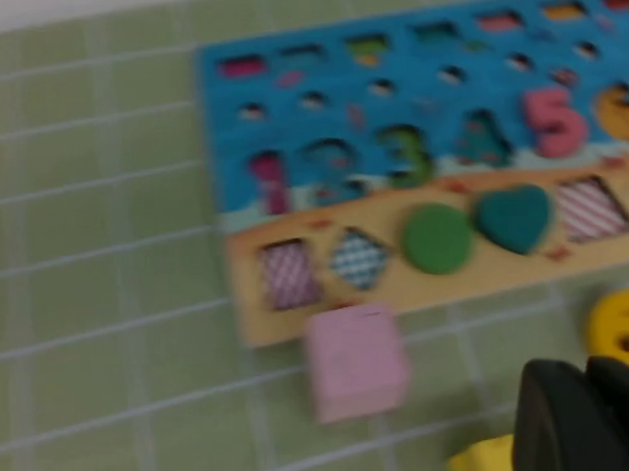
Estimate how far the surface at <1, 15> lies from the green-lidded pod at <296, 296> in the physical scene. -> not in view
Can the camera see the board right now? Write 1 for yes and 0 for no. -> 1
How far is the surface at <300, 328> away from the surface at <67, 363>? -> 0.11 m
